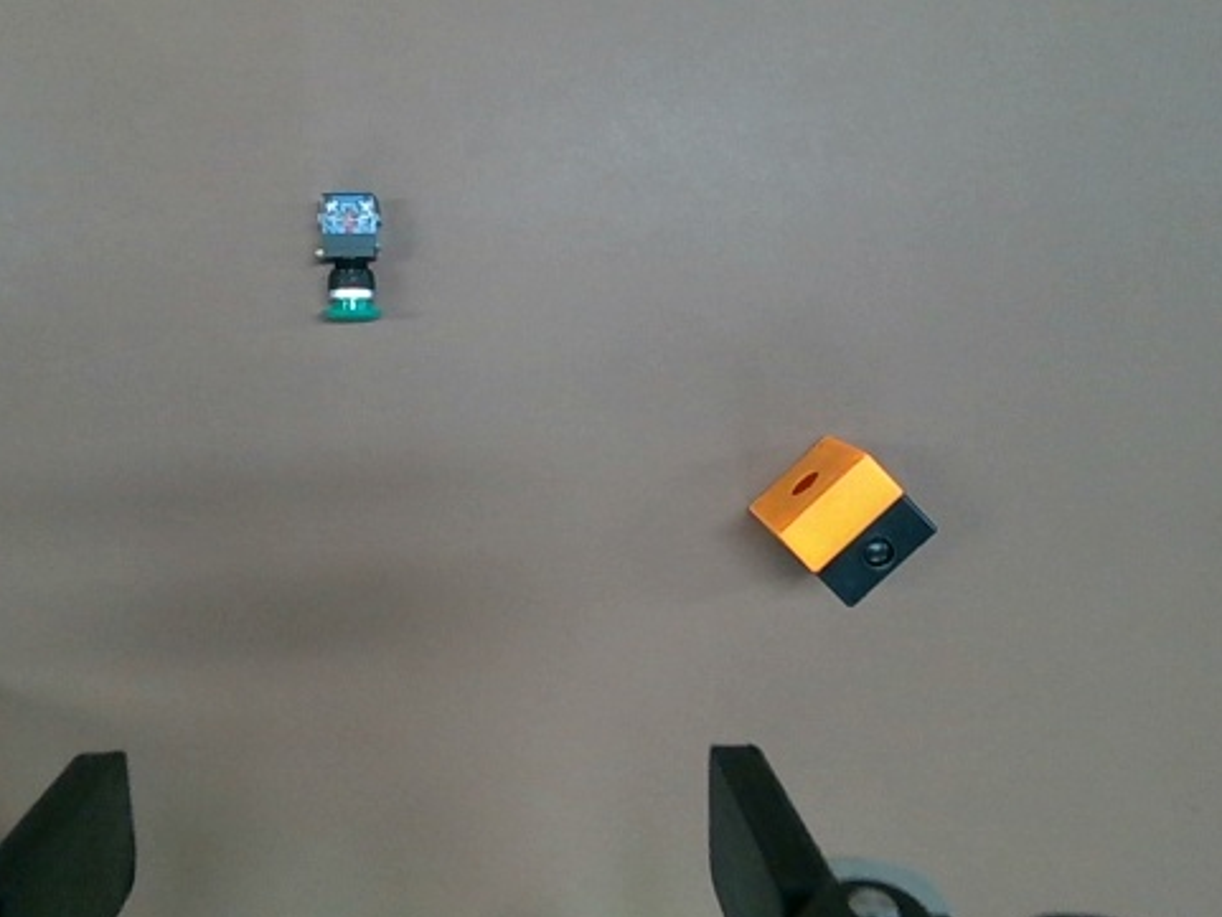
<question>What gripper opening do I need for the orange block at 839,491 in inches?</question>
<answer>2.8 in</answer>
